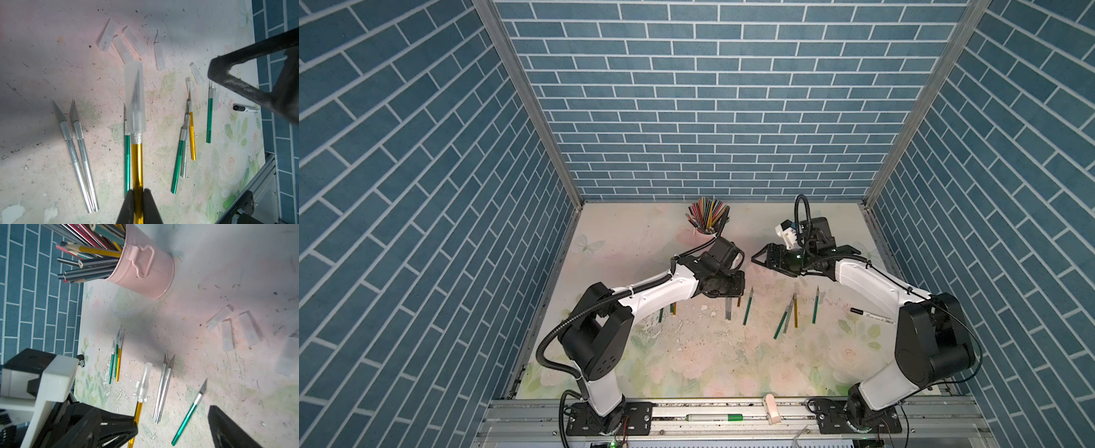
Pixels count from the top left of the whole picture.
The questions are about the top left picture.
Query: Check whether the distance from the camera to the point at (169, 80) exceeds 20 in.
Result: No.
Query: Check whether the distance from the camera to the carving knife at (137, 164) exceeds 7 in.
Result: No.
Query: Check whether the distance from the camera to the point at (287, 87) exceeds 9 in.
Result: No.
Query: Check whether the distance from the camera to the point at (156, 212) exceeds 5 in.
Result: No.
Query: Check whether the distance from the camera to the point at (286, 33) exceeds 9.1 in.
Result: No.
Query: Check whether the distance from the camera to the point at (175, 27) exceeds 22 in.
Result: No.
